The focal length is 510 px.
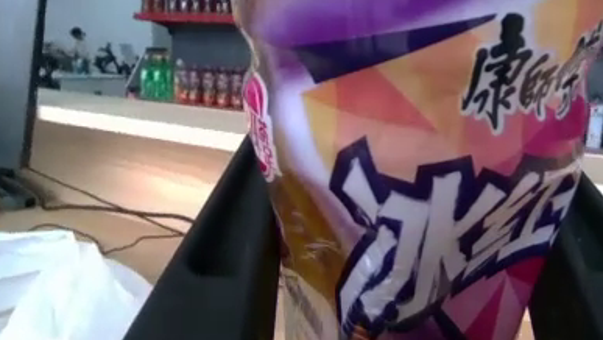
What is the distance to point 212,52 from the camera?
2256 millimetres

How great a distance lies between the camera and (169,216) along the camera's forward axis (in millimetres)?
709

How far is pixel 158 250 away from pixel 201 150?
0.445ft

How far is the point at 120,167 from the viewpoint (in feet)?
2.491

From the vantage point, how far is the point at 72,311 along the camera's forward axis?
14.75 inches

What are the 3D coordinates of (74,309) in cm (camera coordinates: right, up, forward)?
(-15.7, -9.6, 37.6)

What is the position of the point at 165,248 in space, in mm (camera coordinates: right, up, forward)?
(-164, -96, 649)

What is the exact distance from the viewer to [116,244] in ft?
2.172

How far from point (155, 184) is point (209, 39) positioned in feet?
5.404

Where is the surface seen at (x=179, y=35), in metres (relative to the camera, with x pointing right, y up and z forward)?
(-0.550, 0.618, 2.347)

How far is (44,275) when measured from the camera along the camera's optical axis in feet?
1.440

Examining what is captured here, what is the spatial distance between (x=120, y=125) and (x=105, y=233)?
142 millimetres

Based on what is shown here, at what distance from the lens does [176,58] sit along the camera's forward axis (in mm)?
2384

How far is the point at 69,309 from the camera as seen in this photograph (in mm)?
380

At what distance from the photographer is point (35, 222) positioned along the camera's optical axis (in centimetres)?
74.5
